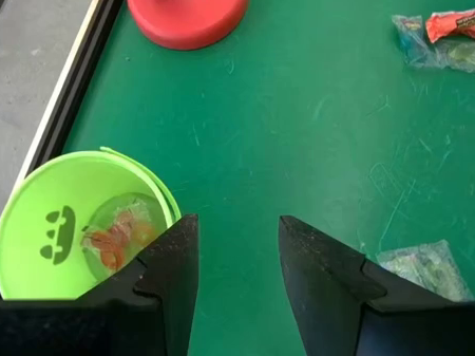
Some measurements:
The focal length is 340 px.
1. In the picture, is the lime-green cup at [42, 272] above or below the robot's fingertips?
Below
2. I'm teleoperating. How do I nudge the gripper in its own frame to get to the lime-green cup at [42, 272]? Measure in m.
Left 0.162 meters, then down 0.138 meters, then forward 0.162 meters
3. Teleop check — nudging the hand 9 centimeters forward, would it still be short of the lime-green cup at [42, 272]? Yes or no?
Yes
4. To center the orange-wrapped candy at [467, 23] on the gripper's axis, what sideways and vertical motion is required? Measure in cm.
Right 26.0 centimeters, then up 7.9 centimeters
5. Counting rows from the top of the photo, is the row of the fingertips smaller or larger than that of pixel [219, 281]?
Smaller
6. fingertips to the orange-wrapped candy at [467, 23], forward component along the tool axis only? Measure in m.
Approximately 0.291 meters
